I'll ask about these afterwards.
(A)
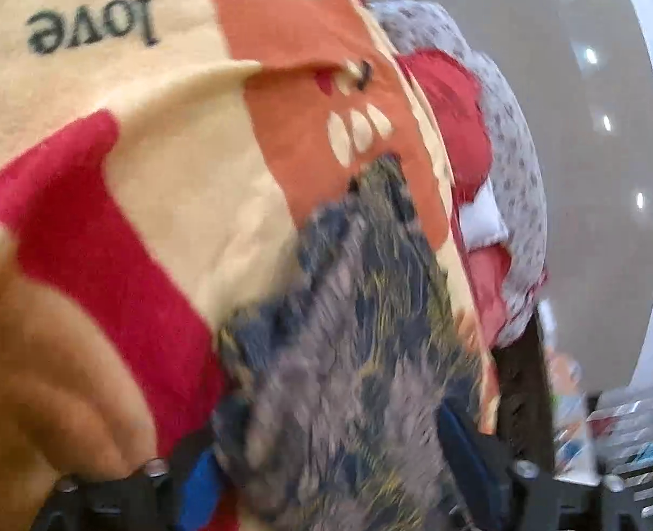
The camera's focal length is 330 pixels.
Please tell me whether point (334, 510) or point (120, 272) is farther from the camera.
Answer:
point (334, 510)
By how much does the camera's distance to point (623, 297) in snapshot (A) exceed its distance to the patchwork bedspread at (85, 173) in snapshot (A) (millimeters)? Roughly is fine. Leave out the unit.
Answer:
1132
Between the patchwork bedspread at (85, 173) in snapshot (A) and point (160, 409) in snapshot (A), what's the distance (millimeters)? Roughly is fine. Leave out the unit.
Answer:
67
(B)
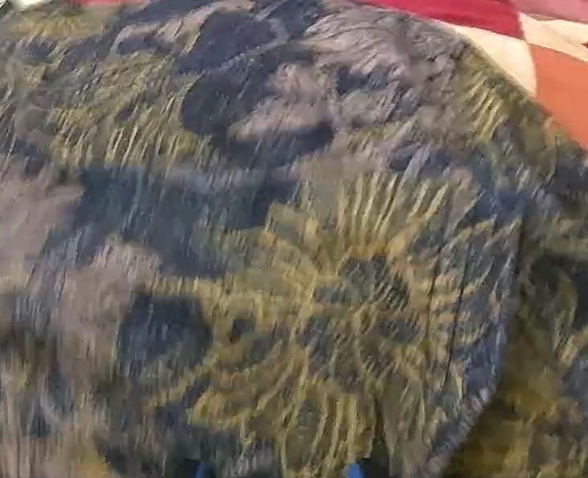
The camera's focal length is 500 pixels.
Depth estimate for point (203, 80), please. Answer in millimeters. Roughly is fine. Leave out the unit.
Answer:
190
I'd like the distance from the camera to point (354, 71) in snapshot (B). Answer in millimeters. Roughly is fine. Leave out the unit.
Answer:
185
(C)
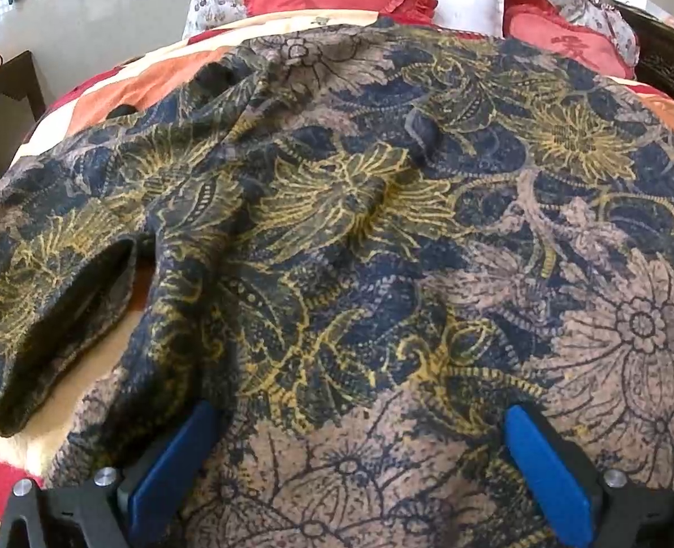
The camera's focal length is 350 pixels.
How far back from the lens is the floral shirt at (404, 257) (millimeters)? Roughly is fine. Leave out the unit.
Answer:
129
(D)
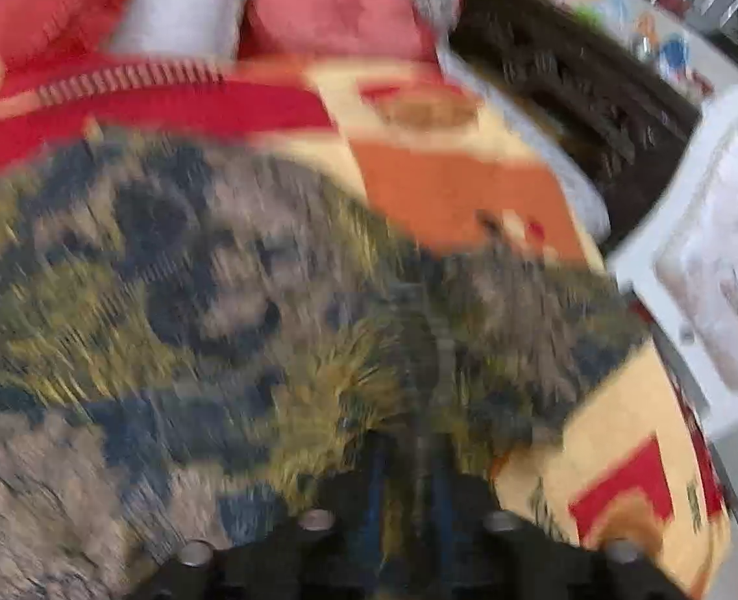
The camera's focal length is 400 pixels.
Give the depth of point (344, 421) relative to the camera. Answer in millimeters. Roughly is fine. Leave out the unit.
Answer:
165
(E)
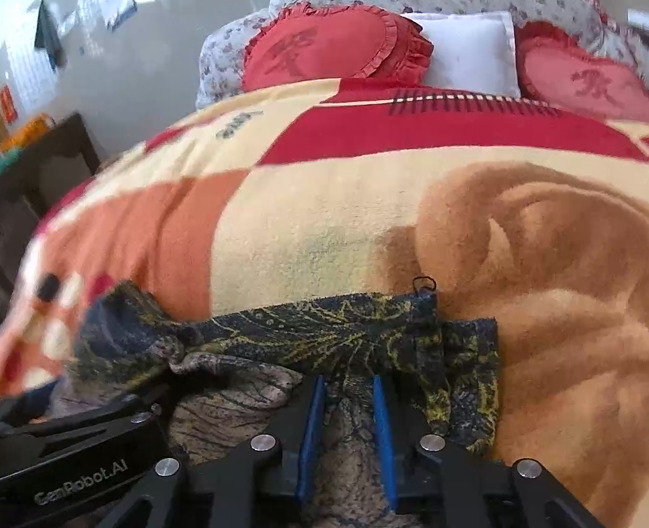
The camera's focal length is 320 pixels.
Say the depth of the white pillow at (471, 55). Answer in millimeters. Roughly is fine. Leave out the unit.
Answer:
454
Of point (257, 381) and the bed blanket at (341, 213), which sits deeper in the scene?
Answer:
bed blanket at (341, 213)
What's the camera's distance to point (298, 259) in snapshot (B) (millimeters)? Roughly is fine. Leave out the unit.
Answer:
142
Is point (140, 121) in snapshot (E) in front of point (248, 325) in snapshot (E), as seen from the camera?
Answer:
no
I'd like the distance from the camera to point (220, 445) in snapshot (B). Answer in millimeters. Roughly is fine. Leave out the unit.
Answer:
113
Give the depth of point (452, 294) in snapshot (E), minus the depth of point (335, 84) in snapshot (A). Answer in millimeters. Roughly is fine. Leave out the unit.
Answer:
-111
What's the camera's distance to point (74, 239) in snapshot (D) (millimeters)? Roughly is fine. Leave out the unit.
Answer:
138
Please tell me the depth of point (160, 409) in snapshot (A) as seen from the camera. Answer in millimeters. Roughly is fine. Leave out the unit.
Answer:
79
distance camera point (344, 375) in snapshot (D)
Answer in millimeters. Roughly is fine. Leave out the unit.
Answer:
172
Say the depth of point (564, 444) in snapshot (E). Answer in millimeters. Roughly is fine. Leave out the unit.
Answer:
65
